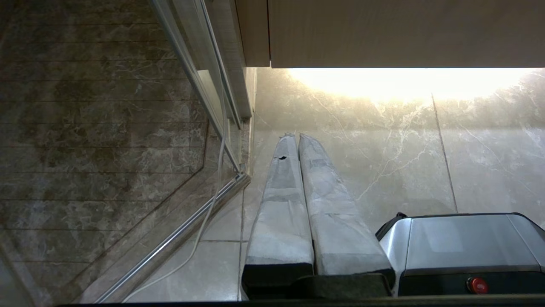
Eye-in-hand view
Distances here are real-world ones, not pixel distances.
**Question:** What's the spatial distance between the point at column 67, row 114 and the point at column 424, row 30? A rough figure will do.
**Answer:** approx. 89 cm

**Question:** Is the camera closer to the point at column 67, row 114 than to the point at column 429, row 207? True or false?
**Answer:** false

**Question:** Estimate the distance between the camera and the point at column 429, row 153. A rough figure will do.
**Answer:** approx. 69 cm

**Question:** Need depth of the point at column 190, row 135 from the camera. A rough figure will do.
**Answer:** approx. 73 cm

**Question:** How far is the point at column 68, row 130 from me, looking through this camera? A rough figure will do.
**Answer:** approx. 74 cm

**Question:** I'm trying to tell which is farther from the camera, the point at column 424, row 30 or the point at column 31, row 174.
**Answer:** the point at column 31, row 174

